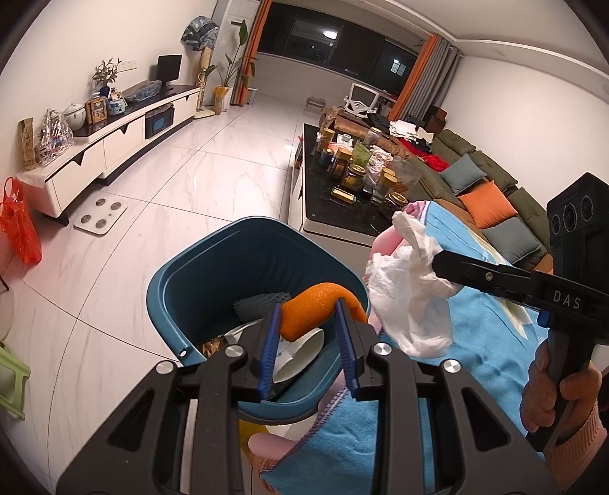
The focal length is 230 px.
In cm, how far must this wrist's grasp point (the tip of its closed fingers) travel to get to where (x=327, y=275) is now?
13.6

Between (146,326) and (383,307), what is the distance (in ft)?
2.896

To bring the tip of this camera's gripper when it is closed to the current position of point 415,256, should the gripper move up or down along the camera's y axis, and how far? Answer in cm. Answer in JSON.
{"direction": "up", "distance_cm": 2.7}

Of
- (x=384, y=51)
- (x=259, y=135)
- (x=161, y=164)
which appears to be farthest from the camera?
(x=384, y=51)

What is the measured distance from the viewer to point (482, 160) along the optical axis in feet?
5.670

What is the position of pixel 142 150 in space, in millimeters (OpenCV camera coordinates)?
(-1269, -722, 1383)

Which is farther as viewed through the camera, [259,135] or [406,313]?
[259,135]

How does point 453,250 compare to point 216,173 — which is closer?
point 453,250

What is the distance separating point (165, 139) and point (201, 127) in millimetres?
498

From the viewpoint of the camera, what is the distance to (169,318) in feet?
0.507

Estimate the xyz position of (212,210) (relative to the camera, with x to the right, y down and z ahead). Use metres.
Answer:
(-0.525, -0.180, 1.230)

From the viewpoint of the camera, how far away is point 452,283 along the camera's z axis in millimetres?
113

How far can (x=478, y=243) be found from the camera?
35.4 cm

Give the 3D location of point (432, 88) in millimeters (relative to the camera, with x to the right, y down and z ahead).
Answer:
(1911, -2318, 2535)

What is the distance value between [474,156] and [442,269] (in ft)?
8.383

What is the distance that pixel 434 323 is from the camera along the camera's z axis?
12.2 centimetres

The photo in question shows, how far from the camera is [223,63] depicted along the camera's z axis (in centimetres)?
214.9

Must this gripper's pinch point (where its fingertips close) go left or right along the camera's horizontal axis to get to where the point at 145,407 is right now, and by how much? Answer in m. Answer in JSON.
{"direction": "left", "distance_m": 0.048}

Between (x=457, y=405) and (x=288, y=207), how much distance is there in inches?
57.46

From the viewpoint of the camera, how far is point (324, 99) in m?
3.883

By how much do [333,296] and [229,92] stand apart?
323.7cm

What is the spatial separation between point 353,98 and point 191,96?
2.391 m

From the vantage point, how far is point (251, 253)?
0.287 metres

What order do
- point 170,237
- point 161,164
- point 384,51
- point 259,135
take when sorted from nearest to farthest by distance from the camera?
point 170,237 → point 161,164 → point 259,135 → point 384,51

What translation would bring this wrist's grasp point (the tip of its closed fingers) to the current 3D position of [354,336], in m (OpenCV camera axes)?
(0.019, 0.002, -0.045)

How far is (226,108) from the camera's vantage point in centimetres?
263.3

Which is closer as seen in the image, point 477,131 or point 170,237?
point 170,237
